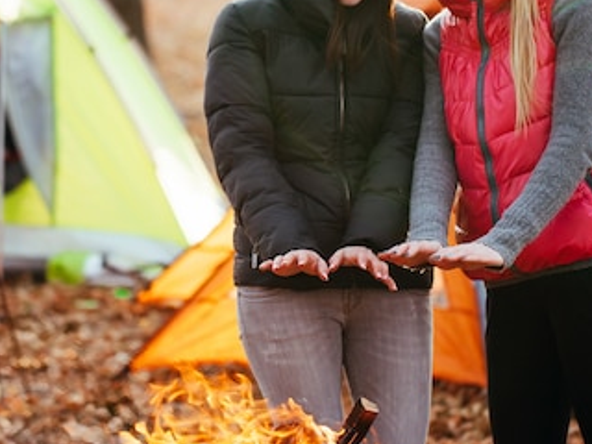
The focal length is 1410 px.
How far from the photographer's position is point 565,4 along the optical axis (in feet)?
9.80

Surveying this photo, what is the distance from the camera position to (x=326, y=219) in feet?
10.4

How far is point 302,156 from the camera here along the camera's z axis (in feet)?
10.4

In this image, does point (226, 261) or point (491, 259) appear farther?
point (226, 261)

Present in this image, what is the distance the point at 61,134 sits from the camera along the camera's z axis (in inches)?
338

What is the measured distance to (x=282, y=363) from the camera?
323cm

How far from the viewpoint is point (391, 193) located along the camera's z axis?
3143mm

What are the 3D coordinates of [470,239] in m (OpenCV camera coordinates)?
(0.39, 0.04, 3.18)

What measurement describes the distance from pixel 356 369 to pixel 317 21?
2.69 feet

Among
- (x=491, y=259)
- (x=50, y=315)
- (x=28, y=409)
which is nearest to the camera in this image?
(x=491, y=259)

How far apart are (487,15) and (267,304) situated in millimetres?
814

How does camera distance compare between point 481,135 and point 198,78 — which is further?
point 198,78

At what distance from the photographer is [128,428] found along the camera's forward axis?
5.92 meters

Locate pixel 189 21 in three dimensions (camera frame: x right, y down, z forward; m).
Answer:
(-1.49, -2.81, 19.67)

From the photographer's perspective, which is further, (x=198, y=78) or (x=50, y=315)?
(x=198, y=78)

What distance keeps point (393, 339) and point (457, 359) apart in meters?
3.01

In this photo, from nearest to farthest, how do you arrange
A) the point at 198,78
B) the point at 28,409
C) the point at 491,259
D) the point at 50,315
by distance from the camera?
1. the point at 491,259
2. the point at 28,409
3. the point at 50,315
4. the point at 198,78

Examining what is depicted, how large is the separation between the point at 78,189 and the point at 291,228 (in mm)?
5708

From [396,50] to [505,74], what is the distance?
30cm

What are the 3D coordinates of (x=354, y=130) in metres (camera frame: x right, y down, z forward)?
(0.13, -0.21, 3.19)

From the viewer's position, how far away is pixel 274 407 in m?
3.26

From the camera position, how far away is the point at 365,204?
124 inches

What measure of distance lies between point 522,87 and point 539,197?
0.80 feet
